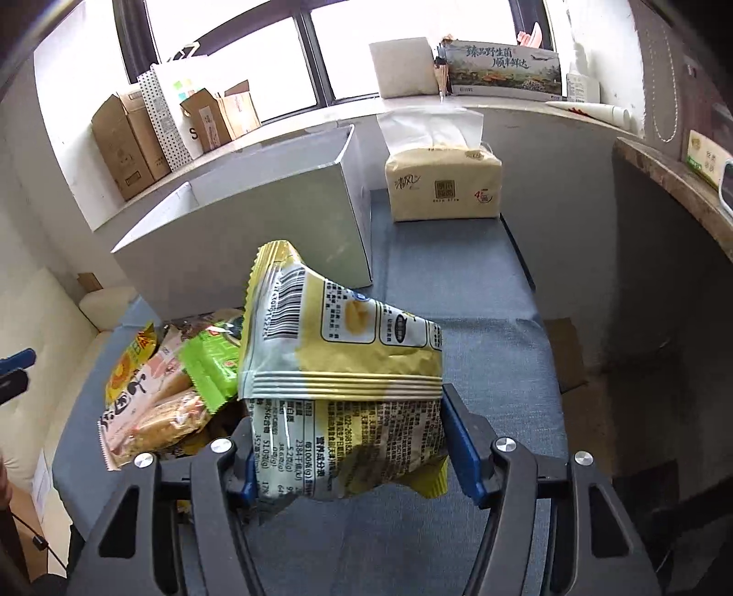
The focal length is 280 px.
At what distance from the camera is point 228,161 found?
42.4 cm

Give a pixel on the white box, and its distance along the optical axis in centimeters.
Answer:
(256, 229), 21.8 centimeters

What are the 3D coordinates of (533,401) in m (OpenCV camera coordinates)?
(0.113, 0.056, 0.155)

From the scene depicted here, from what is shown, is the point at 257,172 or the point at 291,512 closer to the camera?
the point at 291,512

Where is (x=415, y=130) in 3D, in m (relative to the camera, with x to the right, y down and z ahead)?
(0.065, -0.225, 0.282)

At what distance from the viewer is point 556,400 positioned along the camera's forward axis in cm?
15.2

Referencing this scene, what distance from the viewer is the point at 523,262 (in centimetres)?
47.5

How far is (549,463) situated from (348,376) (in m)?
0.071

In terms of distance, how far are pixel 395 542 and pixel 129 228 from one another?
89.8 centimetres

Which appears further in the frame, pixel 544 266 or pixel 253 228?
pixel 544 266

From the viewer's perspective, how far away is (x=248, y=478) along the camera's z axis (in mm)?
65

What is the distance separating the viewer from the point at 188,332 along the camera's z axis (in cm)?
22.3

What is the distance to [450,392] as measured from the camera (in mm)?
103

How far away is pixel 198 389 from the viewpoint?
141 millimetres

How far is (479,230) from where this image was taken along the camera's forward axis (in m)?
0.294

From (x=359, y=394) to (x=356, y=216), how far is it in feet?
0.576

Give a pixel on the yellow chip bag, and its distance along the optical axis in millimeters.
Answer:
(342, 367), 80 millimeters

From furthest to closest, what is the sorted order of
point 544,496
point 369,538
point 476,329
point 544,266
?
point 544,266
point 476,329
point 369,538
point 544,496

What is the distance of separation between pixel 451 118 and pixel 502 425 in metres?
0.311
